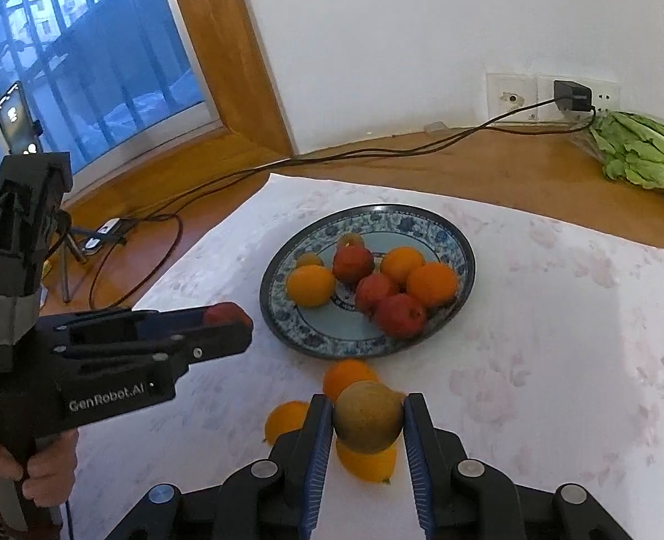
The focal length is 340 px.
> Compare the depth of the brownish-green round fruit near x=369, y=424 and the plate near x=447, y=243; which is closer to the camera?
the brownish-green round fruit
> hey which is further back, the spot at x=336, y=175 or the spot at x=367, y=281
the spot at x=336, y=175
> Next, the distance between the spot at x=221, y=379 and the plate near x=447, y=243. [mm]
217 mm
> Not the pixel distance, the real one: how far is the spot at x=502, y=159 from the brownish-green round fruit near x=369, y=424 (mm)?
425 mm
